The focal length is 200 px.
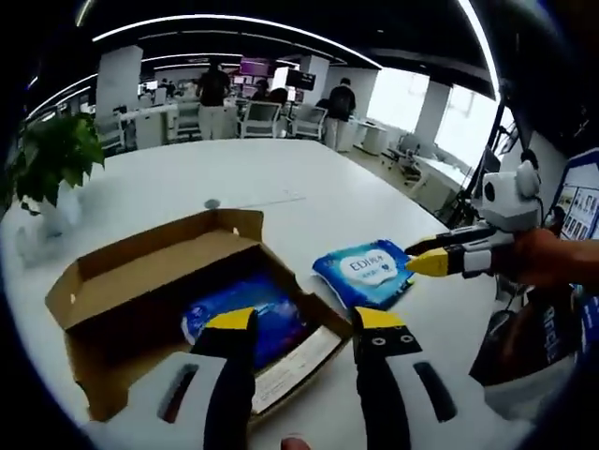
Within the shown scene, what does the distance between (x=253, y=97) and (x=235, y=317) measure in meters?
2.707

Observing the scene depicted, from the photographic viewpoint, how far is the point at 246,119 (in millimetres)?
2225

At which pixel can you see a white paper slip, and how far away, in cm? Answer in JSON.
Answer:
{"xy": [299, 361], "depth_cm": 15.3}

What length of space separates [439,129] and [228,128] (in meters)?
4.428

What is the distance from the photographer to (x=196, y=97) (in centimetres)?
210.2

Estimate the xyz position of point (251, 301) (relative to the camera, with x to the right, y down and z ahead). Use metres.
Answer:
(-0.061, 0.086, 0.200)

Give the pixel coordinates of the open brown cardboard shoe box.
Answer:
(112,309)

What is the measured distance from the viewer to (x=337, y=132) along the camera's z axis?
3.332 meters

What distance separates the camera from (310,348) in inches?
6.55

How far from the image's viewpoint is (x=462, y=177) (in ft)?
6.796

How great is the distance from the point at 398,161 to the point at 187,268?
4.628m

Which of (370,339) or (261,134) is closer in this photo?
(370,339)

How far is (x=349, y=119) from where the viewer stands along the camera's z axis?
337.6 centimetres

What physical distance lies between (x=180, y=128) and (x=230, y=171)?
2.593 m

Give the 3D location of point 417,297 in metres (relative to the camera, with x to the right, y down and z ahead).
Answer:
(0.215, 0.144, 0.320)

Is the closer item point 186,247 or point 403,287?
point 186,247

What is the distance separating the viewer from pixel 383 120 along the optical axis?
14.917 ft

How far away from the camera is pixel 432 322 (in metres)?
0.273

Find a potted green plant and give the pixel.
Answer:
(51, 155)

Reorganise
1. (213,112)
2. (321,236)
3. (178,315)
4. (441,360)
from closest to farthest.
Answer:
(178,315), (441,360), (321,236), (213,112)
